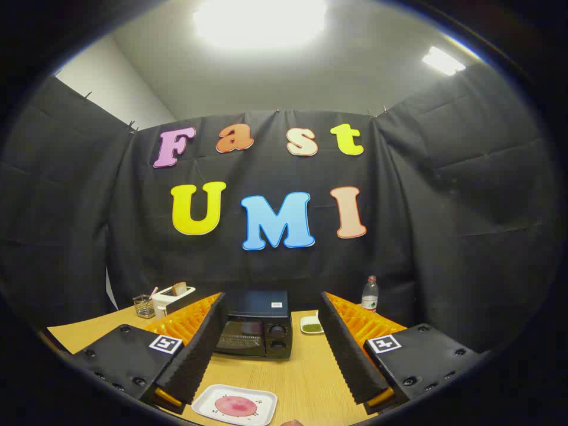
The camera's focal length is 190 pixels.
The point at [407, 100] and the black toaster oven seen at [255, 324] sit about 1485 millimetres from each other.
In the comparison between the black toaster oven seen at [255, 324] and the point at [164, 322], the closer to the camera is the point at [164, 322].
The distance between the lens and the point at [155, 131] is 997 millimetres.
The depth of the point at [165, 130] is 1016 millimetres.
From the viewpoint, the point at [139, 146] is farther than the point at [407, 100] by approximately 155 millimetres.
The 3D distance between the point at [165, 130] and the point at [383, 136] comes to 1473 millimetres.
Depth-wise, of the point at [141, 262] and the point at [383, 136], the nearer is the point at [141, 262].
